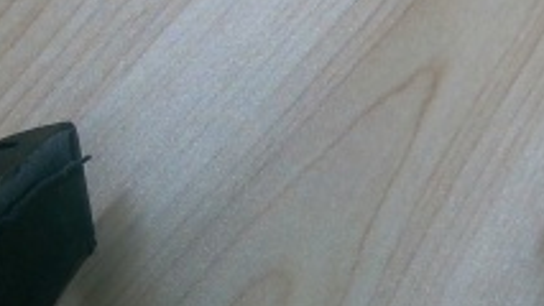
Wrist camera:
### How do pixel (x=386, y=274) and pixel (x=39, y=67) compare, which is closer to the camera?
pixel (x=386, y=274)

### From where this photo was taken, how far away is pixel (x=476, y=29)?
11.1 cm

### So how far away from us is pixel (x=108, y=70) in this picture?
11.3 cm

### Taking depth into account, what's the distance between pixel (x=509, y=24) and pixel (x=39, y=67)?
9.5 cm

